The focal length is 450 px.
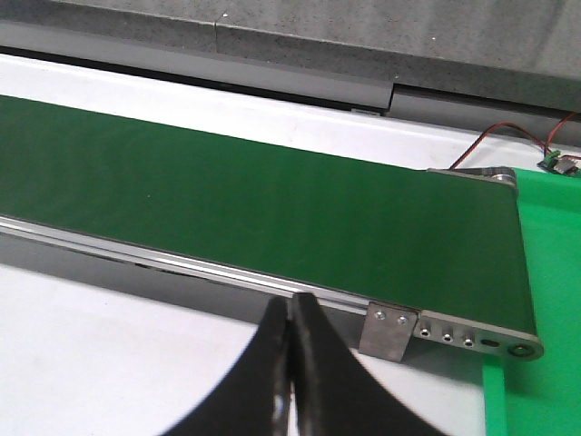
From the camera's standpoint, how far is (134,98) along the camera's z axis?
600 millimetres

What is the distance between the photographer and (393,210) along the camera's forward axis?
14.55 inches

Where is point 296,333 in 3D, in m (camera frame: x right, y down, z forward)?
(0.002, 0.026, 0.091)

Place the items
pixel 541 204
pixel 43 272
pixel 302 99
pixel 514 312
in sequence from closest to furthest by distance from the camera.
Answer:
pixel 514 312, pixel 43 272, pixel 541 204, pixel 302 99

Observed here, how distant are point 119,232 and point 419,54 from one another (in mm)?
379

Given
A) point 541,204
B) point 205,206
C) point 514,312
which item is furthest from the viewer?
point 541,204

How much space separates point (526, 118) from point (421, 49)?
0.508 ft

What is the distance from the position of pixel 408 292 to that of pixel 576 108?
1.150 feet

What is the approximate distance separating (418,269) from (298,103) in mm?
348

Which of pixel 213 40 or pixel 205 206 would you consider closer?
pixel 205 206

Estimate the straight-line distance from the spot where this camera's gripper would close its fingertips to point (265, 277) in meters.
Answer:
0.206

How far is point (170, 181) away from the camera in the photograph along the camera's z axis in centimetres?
38.4

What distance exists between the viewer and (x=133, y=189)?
0.375 meters

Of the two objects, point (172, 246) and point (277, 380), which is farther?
point (172, 246)

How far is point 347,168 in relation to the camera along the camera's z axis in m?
0.404

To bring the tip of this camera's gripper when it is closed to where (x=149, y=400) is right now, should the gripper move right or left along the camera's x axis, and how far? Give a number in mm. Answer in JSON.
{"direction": "left", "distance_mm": 102}

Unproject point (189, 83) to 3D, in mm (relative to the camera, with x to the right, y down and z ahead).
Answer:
(-138, -174, 629)

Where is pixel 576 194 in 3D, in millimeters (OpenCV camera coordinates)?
(292, -13, 457)

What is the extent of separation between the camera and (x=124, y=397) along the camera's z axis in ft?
1.065

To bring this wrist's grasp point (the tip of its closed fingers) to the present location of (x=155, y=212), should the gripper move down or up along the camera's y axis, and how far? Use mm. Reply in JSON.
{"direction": "up", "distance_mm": 28}

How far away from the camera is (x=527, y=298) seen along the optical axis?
12.32 inches

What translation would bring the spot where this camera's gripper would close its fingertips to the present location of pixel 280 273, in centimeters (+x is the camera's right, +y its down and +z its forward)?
(-0.8, 1.6, 20.5)

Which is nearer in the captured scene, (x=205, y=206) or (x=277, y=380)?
(x=277, y=380)

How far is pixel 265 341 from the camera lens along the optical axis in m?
0.088

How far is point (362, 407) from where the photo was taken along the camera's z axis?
6.6cm

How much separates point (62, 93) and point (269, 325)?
2.020 ft

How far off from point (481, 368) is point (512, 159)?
301mm
